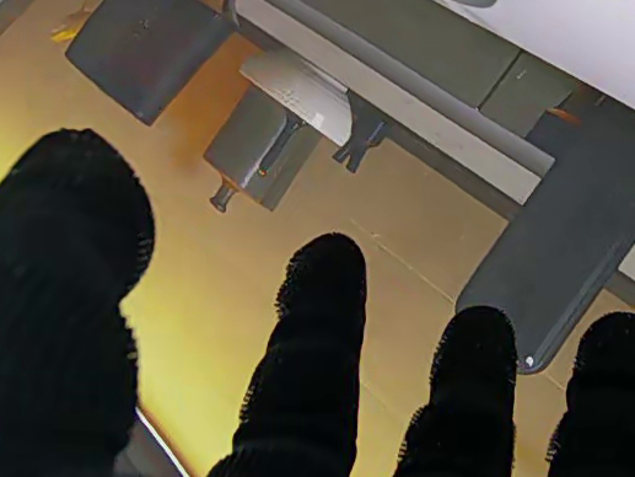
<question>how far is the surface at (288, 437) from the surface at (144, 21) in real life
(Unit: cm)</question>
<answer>Approximately 76.1 cm.</answer>
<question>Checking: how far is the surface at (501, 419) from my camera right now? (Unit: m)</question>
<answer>Approximately 0.130 m.</answer>
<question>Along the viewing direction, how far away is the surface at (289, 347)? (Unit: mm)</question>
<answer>Approximately 128 mm.</answer>
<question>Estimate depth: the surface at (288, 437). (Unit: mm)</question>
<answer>Approximately 117 mm.</answer>
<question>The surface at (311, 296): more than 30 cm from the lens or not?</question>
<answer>No.</answer>
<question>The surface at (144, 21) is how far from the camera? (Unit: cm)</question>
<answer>Approximately 79.8 cm.</answer>
